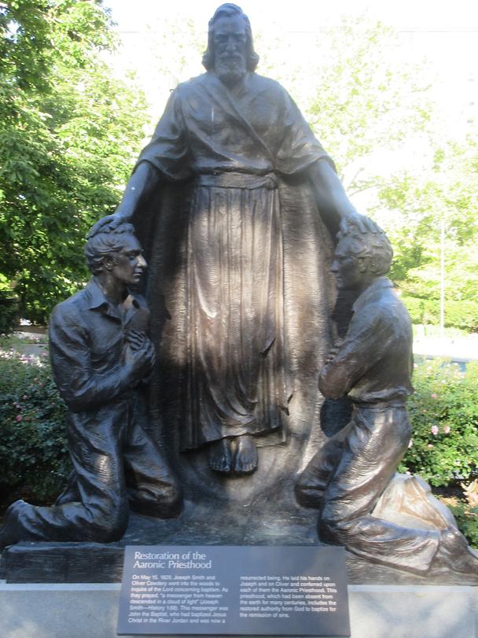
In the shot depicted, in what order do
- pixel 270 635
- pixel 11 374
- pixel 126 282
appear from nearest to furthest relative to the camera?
pixel 270 635 → pixel 126 282 → pixel 11 374

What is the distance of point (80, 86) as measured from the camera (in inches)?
616

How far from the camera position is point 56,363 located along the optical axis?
3.57 m

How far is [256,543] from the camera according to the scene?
11.5ft

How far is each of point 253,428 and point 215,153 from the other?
1.63 m

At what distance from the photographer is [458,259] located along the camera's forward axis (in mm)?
32838

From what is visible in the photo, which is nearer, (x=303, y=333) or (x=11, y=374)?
(x=303, y=333)

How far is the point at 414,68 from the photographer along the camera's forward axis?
26124 mm

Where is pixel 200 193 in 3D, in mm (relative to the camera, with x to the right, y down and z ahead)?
(-232, -744, 4148)

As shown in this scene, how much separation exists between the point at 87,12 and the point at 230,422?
11.5 meters

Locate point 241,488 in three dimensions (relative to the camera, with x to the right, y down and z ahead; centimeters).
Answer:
(2, 99, 403)

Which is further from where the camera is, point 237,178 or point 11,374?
point 11,374

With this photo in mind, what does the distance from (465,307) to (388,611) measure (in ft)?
111

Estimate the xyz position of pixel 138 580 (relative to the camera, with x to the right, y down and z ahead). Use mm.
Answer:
(-479, 1246, 3300)

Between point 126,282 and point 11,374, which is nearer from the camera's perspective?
point 126,282

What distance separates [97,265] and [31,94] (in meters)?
10.2

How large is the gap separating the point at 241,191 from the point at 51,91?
35.6 feet

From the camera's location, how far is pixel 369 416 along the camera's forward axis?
11.8ft

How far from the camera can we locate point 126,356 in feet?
12.2

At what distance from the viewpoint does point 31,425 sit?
6.81 metres

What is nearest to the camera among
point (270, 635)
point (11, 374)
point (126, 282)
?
point (270, 635)

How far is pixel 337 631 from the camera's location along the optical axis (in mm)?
3149

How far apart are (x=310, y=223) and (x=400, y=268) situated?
33.0m
